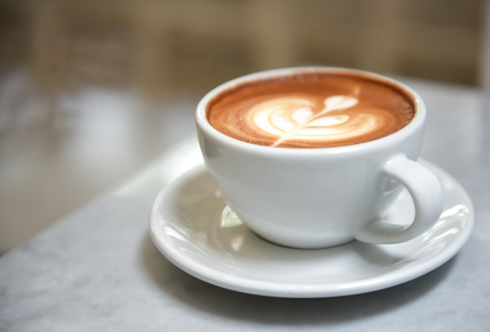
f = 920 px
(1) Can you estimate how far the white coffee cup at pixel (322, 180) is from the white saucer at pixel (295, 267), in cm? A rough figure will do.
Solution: 5
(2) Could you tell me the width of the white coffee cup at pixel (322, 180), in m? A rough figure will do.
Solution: 0.11
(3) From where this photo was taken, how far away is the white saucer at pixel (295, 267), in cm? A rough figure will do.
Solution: 44
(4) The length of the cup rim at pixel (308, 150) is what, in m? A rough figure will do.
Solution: 0.11
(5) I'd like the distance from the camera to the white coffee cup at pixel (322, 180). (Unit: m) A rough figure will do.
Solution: 0.41
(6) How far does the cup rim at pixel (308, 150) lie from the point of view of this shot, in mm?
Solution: 410
